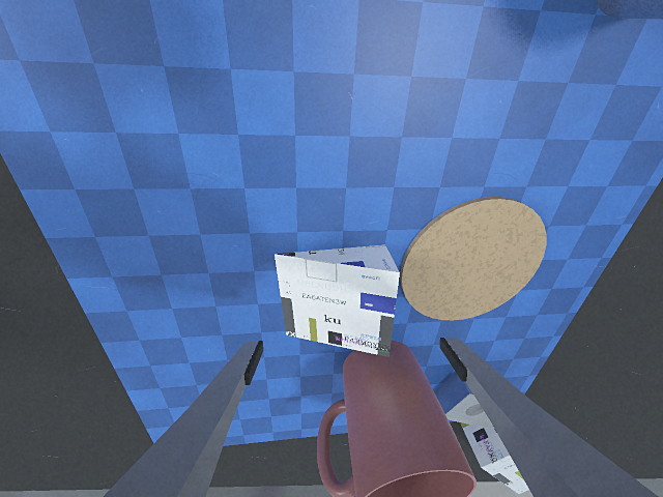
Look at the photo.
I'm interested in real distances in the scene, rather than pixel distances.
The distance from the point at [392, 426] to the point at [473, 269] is 12 cm.
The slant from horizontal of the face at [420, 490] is 89°.
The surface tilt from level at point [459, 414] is 1°.
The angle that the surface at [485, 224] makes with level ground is 0°.
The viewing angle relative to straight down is 33°.
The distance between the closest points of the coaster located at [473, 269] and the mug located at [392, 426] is 4 cm.
